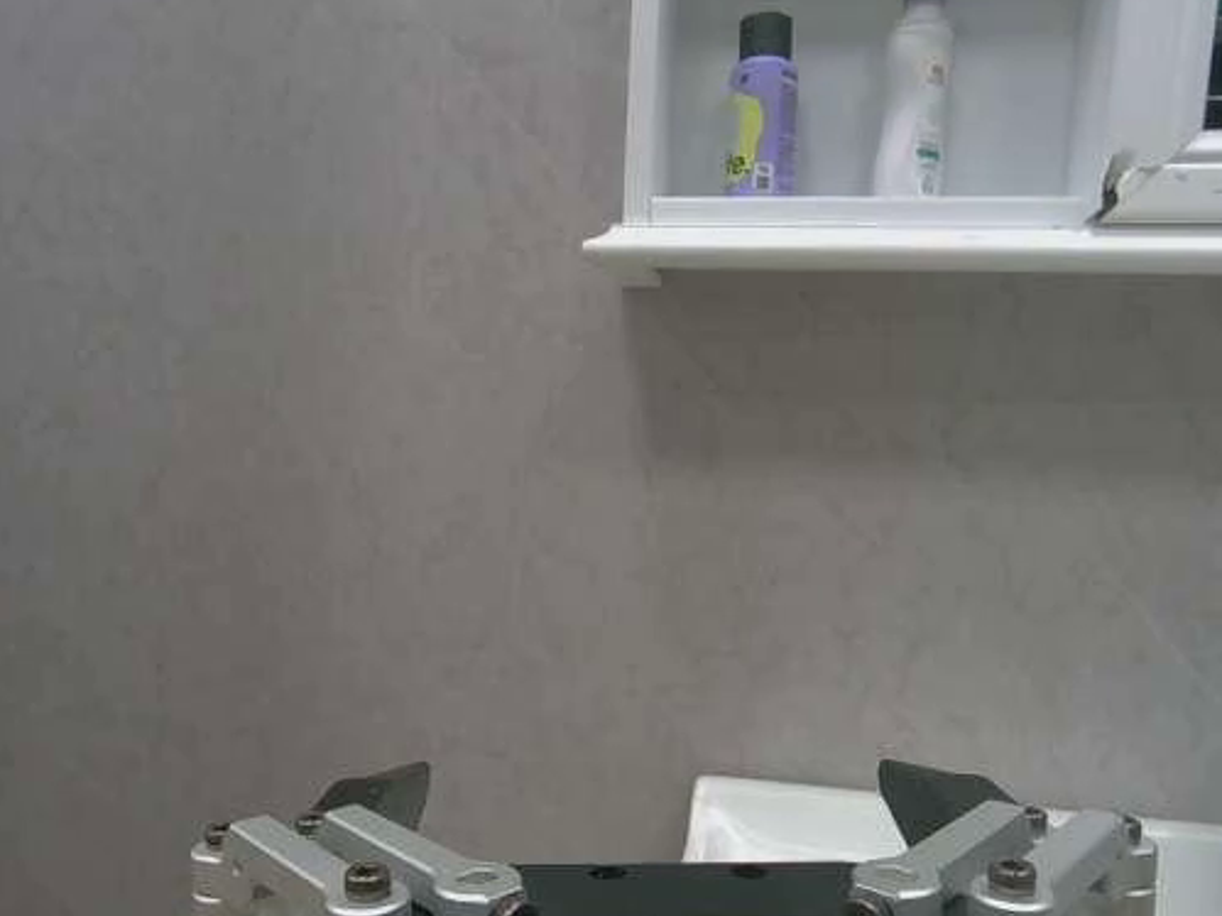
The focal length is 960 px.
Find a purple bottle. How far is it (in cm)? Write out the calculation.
Pixel: (762, 160)
Edge pixels: (732, 103), (796, 105)
Size in pixels = √((796 - 732)² + (105 - 103)²) = 64 px
Physical size ≈ 4.0 cm
Depth = focal length × physical size / size in pixels = 960 × 4.0 / 64 = 60.0 cm
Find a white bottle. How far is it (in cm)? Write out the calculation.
Pixel: (909, 165)
Edge pixels: (886, 82), (947, 87)
Size in pixels = √((947 - 886)² + (87 - 82)²) = 61 px
Physical size ≈ 3.8 cm
Depth = focal length × physical size / size in pixels = 960 × 3.8 / 61 = 59.8 cm
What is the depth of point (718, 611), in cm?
71.5
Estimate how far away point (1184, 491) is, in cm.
64.1
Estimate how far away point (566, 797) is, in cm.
76.0
